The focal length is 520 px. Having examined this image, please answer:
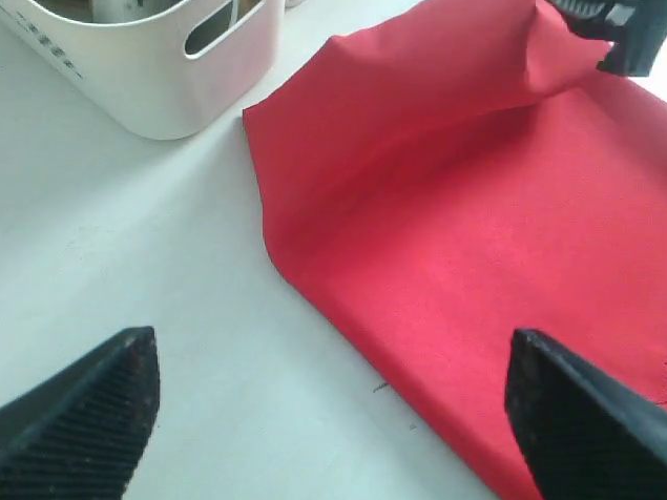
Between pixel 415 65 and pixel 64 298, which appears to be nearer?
pixel 415 65

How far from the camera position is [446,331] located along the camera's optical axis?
0.372 meters

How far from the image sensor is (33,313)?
0.359 m

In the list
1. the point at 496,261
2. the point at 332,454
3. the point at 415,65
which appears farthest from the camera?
the point at 496,261

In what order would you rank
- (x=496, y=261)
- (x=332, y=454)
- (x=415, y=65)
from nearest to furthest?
(x=415, y=65)
(x=332, y=454)
(x=496, y=261)

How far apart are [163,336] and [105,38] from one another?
0.637 feet

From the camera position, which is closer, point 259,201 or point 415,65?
point 415,65

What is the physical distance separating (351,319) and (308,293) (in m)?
0.036

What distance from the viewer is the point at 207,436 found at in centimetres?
34.6

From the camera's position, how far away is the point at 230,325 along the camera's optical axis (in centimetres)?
36.8

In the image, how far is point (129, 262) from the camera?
1.233 feet

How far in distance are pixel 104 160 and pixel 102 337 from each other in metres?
0.136

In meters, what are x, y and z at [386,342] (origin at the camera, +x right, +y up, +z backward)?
(0.037, -0.065, -0.364)

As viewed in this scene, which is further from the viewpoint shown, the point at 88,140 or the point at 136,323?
the point at 88,140

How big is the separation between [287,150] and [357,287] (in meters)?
0.111

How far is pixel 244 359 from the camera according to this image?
0.362 metres

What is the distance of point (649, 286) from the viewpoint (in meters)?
0.389

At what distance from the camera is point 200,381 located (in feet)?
1.166

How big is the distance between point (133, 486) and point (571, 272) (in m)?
0.335

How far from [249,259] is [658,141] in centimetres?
34.1

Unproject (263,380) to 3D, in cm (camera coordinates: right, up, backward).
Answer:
(-4.8, -8.9, -35.9)

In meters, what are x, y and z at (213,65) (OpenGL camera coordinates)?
(-0.081, 0.125, -0.347)

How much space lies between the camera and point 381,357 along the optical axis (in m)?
0.361
